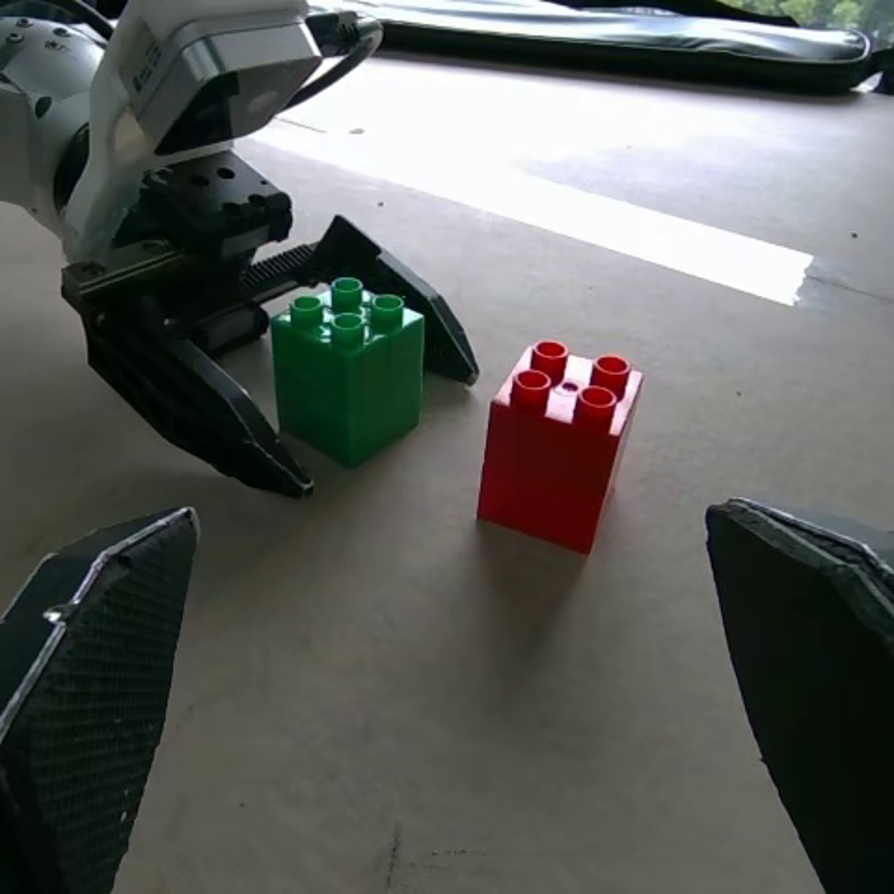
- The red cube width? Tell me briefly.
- Roughly 0.032 m.
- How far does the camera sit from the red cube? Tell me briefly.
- It's 0.175 m away.
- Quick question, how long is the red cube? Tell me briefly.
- It comes to about 0.048 m.
